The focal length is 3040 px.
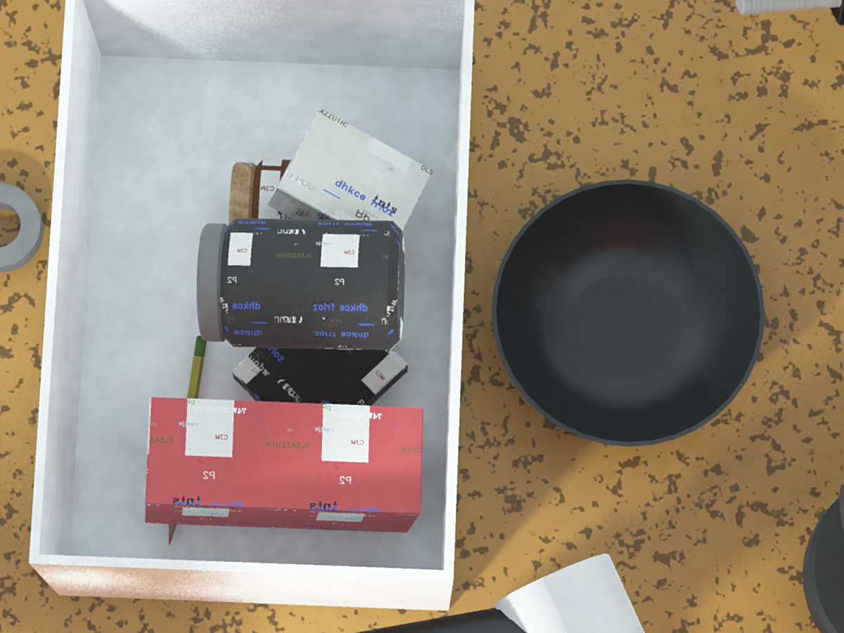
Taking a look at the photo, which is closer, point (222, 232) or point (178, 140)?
point (222, 232)

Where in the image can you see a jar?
(302, 283)

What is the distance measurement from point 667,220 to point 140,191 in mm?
361

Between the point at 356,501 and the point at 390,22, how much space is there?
1.058 ft

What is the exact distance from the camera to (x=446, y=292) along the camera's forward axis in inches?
81.39

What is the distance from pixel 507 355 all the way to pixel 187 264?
232 mm

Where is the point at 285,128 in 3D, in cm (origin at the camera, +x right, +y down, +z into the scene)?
(-9.4, -13.0, 209.0)

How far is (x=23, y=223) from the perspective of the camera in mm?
2059

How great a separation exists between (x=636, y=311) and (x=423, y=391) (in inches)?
6.12

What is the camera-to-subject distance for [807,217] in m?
2.083

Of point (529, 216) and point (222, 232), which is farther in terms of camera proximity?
point (529, 216)

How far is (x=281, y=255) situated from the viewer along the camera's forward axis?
1.892 meters

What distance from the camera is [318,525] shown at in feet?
6.505

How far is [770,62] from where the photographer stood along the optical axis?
2.106 meters

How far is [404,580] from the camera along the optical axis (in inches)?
73.69

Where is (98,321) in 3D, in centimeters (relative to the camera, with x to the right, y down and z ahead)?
(-22.0, 0.4, 206.1)

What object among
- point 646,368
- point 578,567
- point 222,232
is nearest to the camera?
point 578,567

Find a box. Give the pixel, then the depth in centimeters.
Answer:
(348,176), 196.8 centimeters

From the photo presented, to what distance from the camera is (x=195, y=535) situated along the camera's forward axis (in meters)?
2.032
